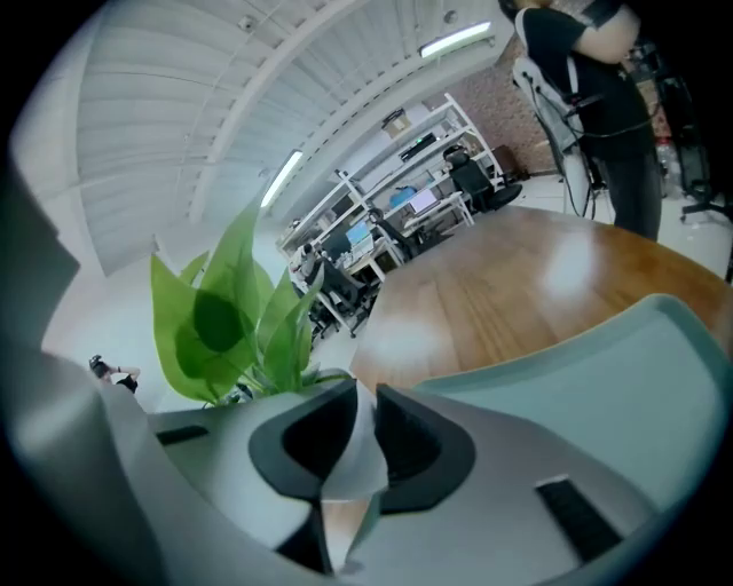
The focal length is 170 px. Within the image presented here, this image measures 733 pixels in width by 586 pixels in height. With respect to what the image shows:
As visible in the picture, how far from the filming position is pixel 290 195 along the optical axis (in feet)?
10.573

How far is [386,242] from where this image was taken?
262.2 cm

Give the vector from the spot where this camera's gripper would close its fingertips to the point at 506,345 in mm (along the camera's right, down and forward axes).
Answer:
(184, 17, 71)

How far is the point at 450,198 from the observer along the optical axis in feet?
5.876

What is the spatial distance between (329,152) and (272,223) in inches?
78.41

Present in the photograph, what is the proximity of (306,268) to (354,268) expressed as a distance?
0.554 metres

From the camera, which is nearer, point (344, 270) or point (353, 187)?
point (344, 270)

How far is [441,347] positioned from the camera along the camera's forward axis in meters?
0.251

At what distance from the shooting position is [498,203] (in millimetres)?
1517

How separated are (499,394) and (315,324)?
11.309 feet

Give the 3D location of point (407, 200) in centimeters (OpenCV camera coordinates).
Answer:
(57.3, -124.5, 223.3)

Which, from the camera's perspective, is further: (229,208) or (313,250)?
(229,208)

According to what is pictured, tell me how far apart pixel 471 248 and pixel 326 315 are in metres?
2.771

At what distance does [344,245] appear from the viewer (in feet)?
8.457

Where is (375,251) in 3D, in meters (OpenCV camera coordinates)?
(0.106, -0.461, 2.042)

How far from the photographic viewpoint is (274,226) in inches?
140.52

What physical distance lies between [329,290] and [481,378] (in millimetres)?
1858

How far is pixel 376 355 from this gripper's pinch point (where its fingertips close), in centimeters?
25.0

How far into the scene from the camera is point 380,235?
9.075 feet

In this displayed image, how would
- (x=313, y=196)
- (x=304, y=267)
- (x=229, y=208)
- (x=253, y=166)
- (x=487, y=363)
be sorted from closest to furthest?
(x=487, y=363), (x=304, y=267), (x=253, y=166), (x=229, y=208), (x=313, y=196)

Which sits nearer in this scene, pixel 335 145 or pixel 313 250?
pixel 313 250

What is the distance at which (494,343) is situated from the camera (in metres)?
0.192

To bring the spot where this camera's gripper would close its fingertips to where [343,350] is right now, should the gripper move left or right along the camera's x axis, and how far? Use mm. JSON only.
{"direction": "left", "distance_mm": 286}

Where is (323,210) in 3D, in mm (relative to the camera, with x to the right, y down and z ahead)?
(-793, -1482, 3001)

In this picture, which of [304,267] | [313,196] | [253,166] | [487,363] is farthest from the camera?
[313,196]

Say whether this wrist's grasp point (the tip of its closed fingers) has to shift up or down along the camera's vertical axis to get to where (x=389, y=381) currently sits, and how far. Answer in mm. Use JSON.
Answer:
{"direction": "down", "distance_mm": 97}

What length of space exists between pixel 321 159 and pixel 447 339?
144.19 inches
